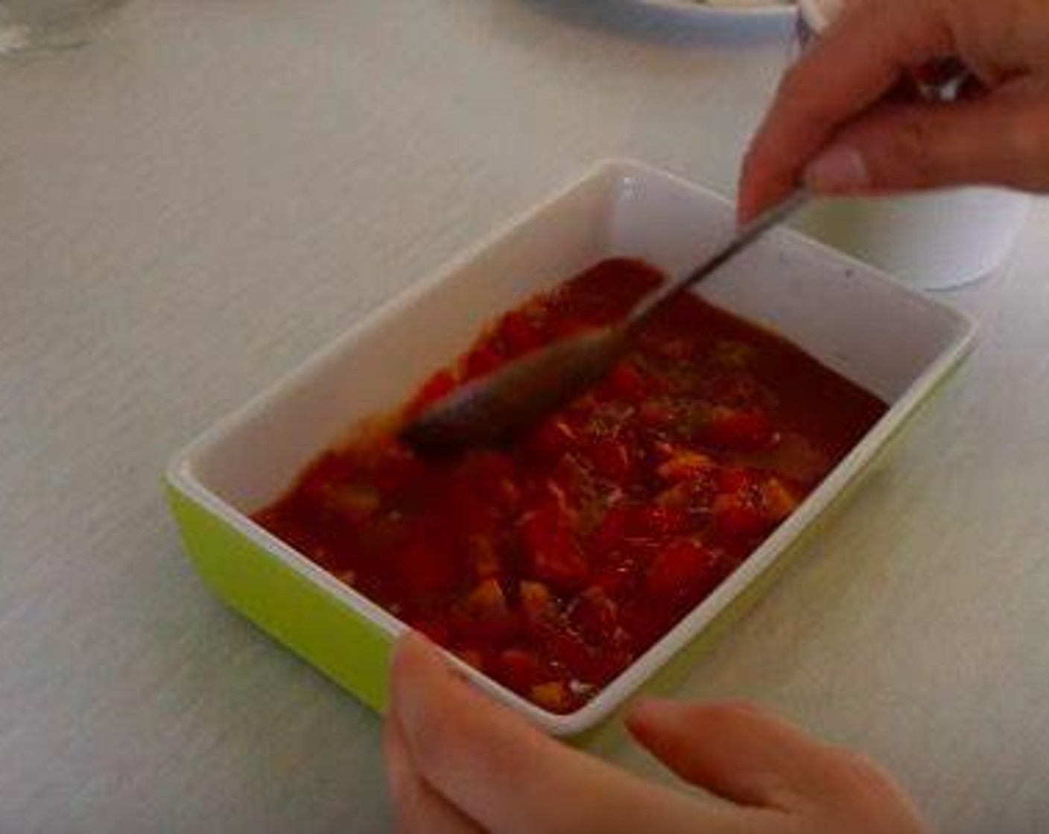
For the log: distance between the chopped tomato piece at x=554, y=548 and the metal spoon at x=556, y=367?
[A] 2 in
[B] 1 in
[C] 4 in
[A] 2 in
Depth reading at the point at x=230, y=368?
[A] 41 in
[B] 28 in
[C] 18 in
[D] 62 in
[B] 28 in
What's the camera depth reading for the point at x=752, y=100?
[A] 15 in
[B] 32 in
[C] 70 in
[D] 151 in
[B] 32 in
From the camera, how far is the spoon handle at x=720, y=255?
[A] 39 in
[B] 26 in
[B] 26 in
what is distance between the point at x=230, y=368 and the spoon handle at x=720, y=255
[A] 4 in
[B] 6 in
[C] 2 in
[B] 6 in
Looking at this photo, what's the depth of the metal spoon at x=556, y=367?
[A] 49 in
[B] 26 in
[B] 26 in
